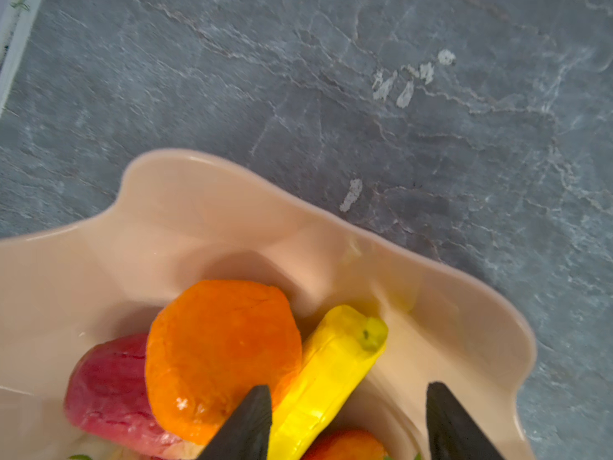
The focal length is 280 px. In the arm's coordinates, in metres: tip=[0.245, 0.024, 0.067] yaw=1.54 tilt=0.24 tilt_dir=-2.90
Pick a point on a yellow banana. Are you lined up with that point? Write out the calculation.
Yellow banana: pixel (344, 347)
Spot straight below the gripper: (343, 356)
Error right in the picture ~ 0.000 m
Error up in the picture ~ 0.003 m
Picture right, in the arm's axes = (cos(yaw), sin(yaw)) = (cos(1.54), sin(1.54)) = (0.031, 1.000)
Picture up, in the arm's axes = (-sin(yaw), cos(yaw)) = (-1.000, 0.031)
Move = error right * picture right + error up * picture up = 0.000 * (0.031, 1.000) + 0.003 * (-1.000, 0.031) = (-0.003, 0.000) m
New position = tip + move = (0.245, 0.024) + (-0.003, 0.000) = (0.242, 0.024) m
Distance to move = sqrt((-0.003)**2 + 0.000**2) = 0.003 m
Lined up (within 0.02 m)? 0.003 < 0.02, so yes
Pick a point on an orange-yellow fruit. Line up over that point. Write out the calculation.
Orange-yellow fruit: pixel (225, 337)
Spot straight below the gripper: (343, 356)
Error right in the picture ~ -0.046 m
Error up in the picture ~ 0.013 m
Picture right, in the arm's axes = (cos(yaw), sin(yaw)) = (cos(1.54), sin(1.54)) = (0.031, 1.000)
Picture up, in the arm's axes = (-sin(yaw), cos(yaw)) = (-1.000, 0.031)
Move = error right * picture right + error up * picture up = -0.046 * (0.031, 1.000) + 0.013 * (-1.000, 0.031) = (-0.014, -0.046) m
New position = tip + move = (0.245, 0.024) + (-0.014, -0.046) = (0.231, -0.022) m
Distance to move = sqrt((-0.014)**2 + (-0.046)**2) = 0.048 m
Lined up before moving (within 0.02 m)? 0.048 >= 0.02, so no
